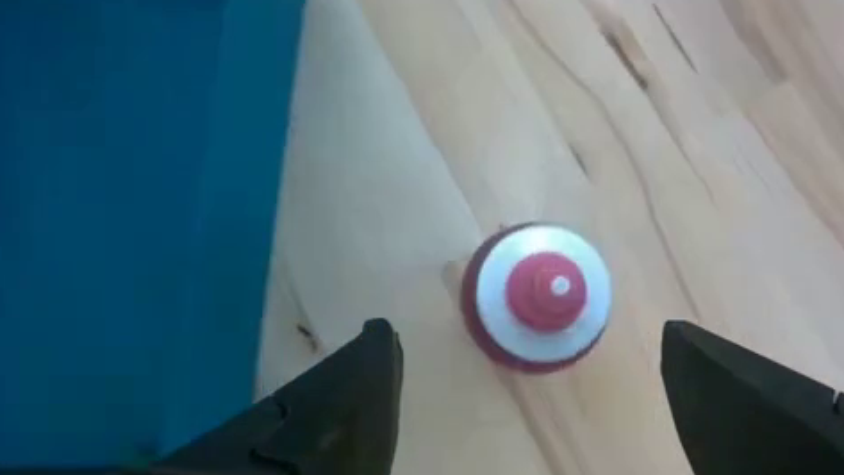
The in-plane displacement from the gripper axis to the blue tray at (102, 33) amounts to 16.0 centimeters to the left and 5.4 centimeters up.
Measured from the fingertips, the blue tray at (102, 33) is 22.4 centimeters away.
